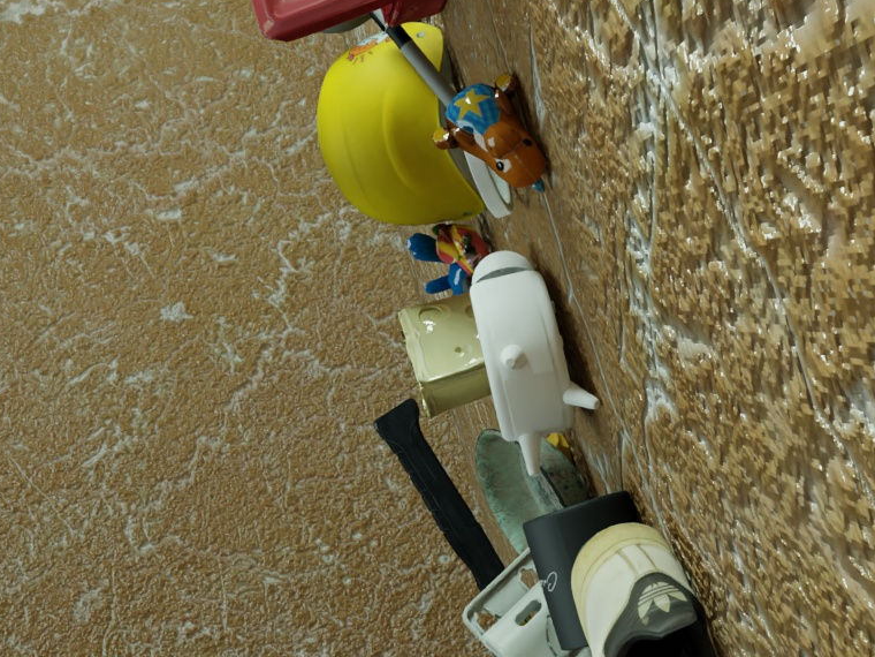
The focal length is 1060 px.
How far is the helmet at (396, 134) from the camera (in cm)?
107.7
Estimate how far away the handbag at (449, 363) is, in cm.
106.4
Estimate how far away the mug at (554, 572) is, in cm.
74.5
